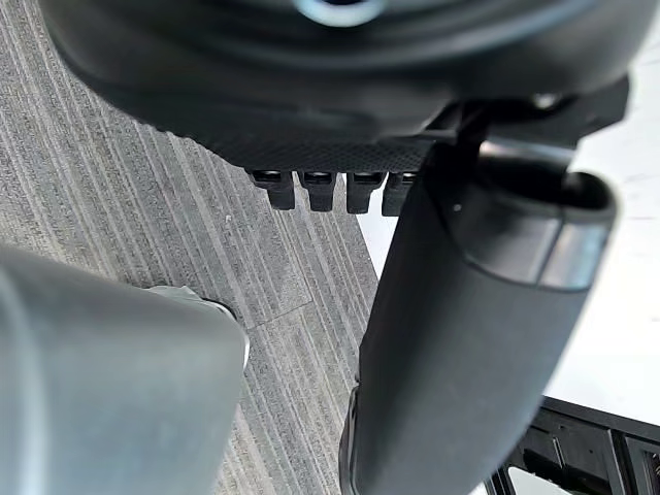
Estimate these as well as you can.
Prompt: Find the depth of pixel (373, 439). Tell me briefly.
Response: Approximately 62 mm.

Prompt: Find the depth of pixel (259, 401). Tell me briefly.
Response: Approximately 523 mm.

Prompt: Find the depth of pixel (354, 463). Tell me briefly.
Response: Approximately 70 mm.

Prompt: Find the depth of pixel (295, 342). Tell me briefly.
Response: Approximately 557 mm.

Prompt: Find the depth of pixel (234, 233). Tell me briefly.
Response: Approximately 524 mm.

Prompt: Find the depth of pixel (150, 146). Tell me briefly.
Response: Approximately 479 mm.

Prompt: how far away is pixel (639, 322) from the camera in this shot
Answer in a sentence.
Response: I'd say 287 mm.

